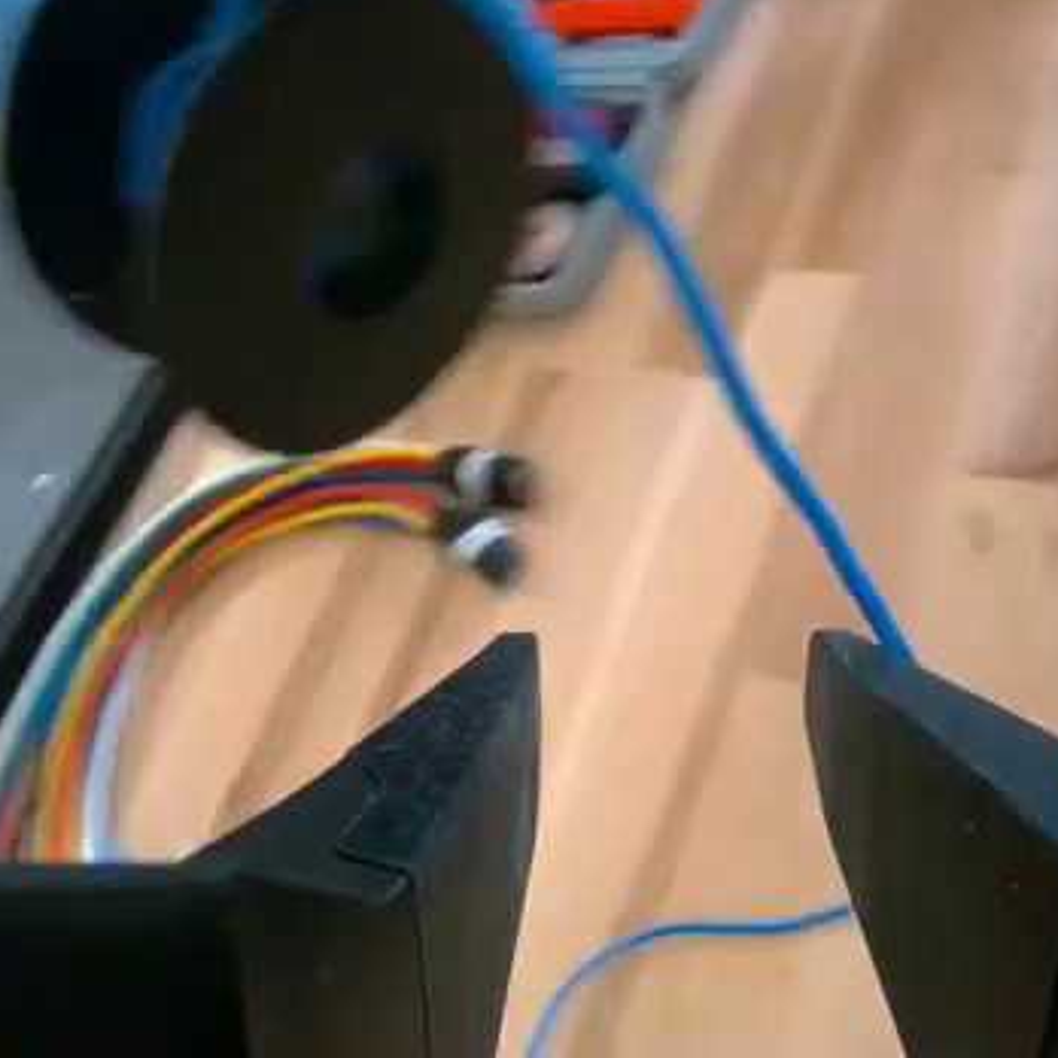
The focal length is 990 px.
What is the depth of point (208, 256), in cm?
11.5
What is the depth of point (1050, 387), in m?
0.321
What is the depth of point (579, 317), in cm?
41.9
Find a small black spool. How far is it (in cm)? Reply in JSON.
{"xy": [302, 278], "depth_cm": 12.4}
